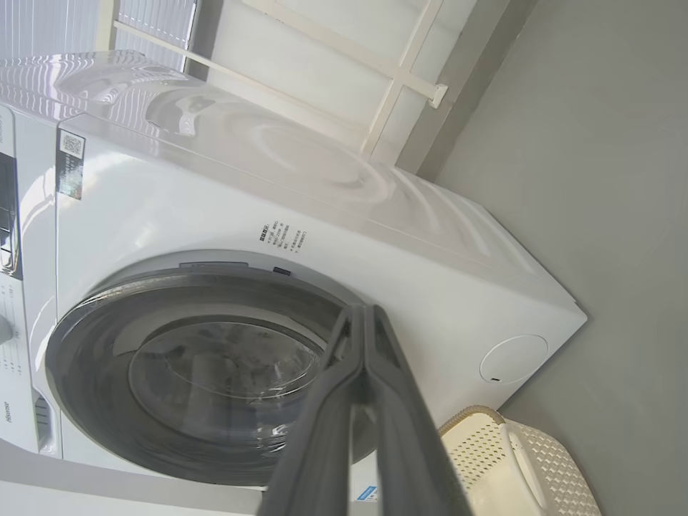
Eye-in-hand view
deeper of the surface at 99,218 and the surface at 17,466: The surface at 17,466.
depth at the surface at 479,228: 58cm.
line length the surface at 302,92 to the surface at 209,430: 92cm.
